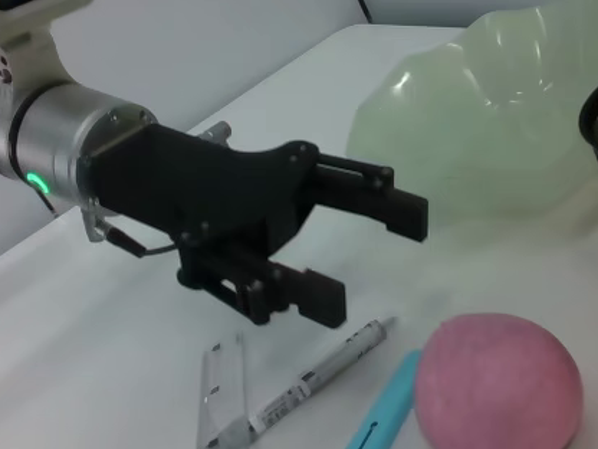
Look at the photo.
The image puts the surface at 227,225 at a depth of 13.9 inches.
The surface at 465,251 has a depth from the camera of 19.4 inches.
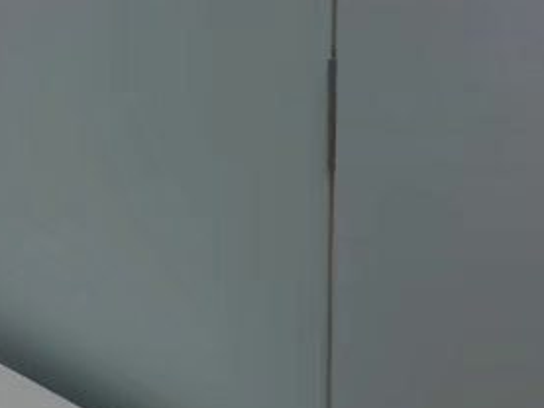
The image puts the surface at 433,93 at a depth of 17.9 inches.
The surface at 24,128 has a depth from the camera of 27.7 inches.
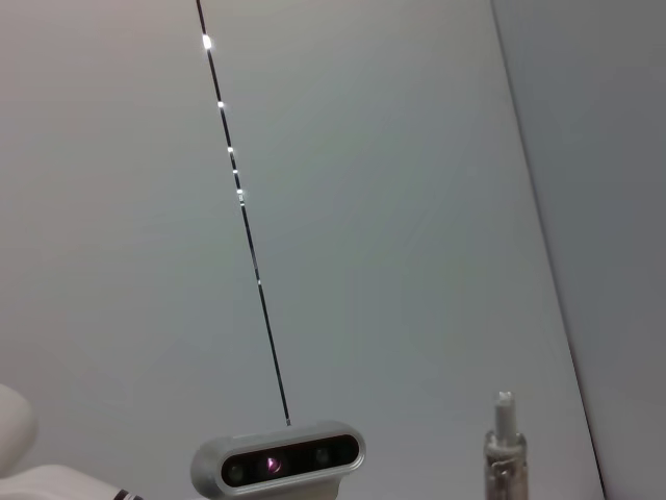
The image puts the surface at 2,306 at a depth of 29.8 inches.
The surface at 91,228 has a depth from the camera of 30.7 inches.
